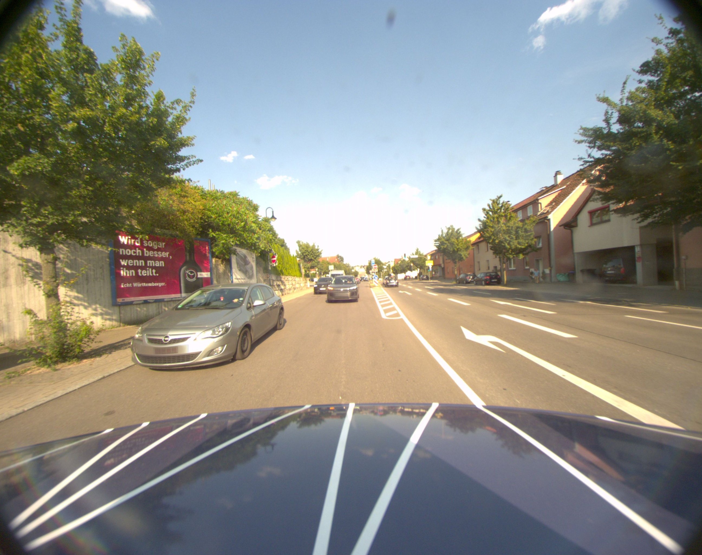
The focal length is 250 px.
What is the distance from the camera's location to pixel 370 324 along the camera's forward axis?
8.74 meters

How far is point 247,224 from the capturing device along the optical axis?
1181cm

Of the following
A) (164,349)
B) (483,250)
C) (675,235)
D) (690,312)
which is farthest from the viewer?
(483,250)

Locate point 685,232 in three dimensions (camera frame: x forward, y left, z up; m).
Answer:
(9.86, -13.31, 1.90)

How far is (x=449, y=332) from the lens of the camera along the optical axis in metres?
7.10

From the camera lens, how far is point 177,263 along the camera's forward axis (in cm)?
1049

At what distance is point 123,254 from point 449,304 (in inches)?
572

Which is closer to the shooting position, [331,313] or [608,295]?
[331,313]

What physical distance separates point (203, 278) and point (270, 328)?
7099 millimetres

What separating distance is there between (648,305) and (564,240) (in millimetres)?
13150

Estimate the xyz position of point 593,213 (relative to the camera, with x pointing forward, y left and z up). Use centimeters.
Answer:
(1715, -1679, 462)

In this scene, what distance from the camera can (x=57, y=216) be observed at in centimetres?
446

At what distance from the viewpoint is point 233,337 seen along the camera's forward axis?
4437 millimetres

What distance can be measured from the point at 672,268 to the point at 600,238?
487 centimetres

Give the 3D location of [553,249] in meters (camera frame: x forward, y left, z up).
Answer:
(21.78, -17.79, 2.72)

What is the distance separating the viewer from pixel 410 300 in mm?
15966

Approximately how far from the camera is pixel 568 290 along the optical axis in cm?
1794

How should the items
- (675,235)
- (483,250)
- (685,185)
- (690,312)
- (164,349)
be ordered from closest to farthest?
(164,349) < (685,185) < (690,312) < (675,235) < (483,250)

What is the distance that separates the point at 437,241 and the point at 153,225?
119ft

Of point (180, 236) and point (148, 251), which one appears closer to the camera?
point (148, 251)

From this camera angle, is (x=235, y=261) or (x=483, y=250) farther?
(x=483, y=250)

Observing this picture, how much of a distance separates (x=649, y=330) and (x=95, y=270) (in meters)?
16.6

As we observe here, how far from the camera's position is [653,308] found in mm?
9891
